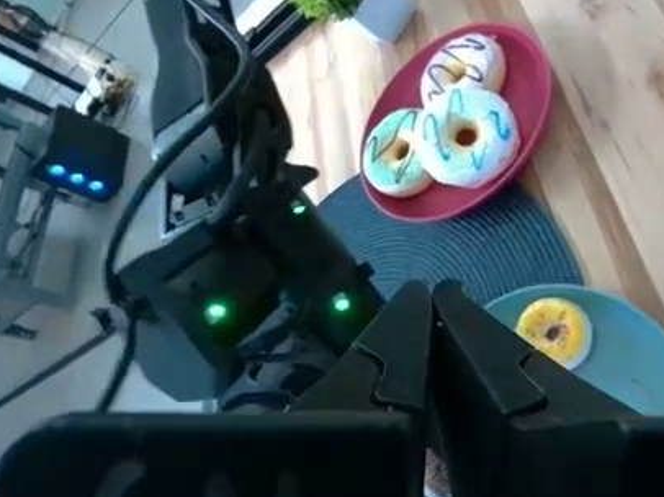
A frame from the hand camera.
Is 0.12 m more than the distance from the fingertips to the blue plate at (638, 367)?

no

